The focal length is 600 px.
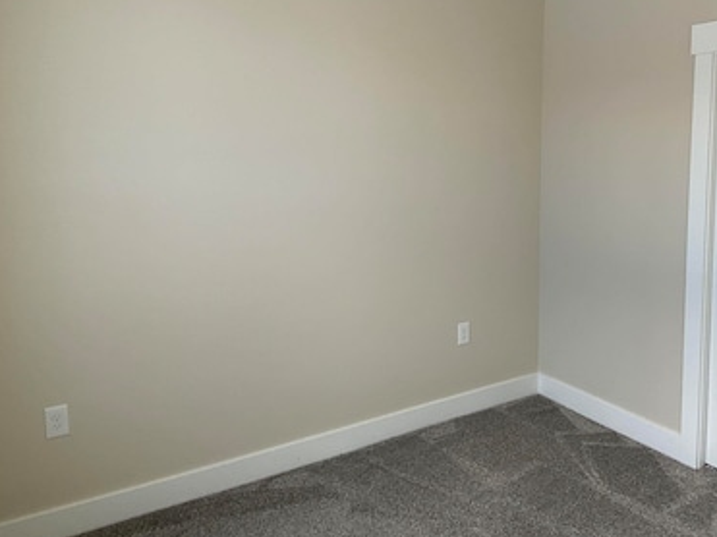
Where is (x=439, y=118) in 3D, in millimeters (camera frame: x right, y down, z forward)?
(431, -792, 3048)

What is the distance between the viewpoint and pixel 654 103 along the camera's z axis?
2.67m

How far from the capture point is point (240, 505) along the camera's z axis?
274 cm

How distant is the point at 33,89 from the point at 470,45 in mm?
2005

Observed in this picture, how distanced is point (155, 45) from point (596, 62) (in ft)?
7.04

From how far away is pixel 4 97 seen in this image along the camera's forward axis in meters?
2.24

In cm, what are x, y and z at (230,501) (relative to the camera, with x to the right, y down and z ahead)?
(-51, 97, 277)

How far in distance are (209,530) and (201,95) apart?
5.67ft

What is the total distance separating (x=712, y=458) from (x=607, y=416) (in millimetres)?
559

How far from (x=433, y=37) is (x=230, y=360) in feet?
6.05

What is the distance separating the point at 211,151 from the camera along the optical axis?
257cm

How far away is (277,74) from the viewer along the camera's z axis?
2.62 meters

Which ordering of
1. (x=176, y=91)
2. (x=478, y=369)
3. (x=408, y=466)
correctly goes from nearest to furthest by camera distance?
1. (x=176, y=91)
2. (x=408, y=466)
3. (x=478, y=369)

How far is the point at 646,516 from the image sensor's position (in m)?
2.43

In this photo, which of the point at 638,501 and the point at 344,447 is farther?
the point at 344,447

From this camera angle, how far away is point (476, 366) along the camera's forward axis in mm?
3463

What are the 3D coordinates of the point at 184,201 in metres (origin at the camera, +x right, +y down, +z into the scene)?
(-0.70, -0.29, 2.56)

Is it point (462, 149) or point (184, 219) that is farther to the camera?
point (462, 149)

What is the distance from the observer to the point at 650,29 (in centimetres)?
263

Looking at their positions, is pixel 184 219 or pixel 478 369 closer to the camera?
pixel 184 219

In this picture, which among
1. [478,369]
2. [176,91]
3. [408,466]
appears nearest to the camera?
[176,91]

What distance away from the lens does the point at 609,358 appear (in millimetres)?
3150

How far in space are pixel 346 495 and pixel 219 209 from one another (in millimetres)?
1345
